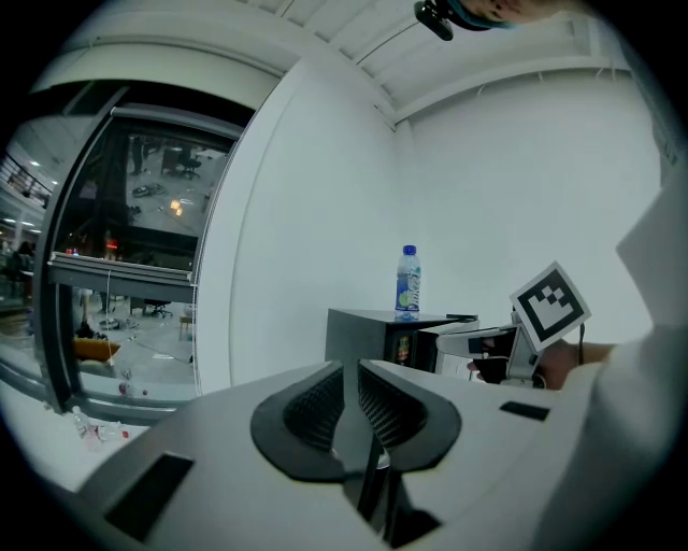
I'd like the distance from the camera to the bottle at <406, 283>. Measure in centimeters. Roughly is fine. 43 centimeters
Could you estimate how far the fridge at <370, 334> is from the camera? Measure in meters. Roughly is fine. 0.36 meters
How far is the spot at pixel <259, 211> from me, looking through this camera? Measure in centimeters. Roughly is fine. 49 centimeters
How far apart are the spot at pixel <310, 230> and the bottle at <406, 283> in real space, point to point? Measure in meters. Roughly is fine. 0.41 meters
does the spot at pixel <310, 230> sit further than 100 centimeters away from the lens no
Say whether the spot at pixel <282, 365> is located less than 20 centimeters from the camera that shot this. no
